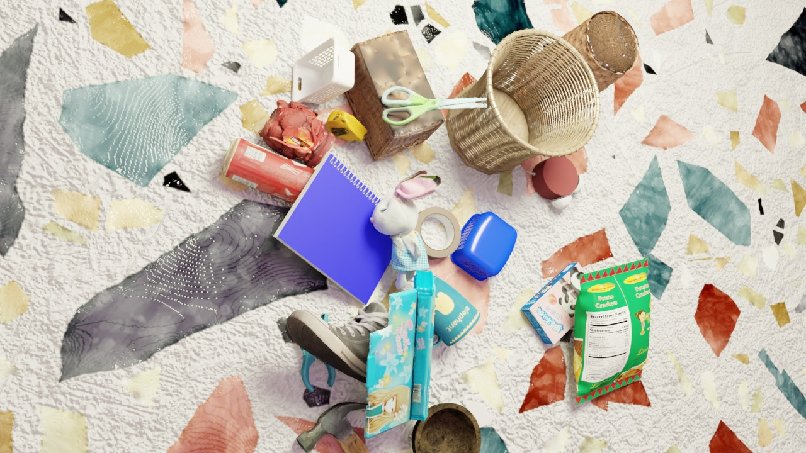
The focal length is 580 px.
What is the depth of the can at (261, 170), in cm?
94.0
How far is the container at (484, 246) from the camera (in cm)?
106.8
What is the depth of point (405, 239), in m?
0.919
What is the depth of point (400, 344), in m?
0.855
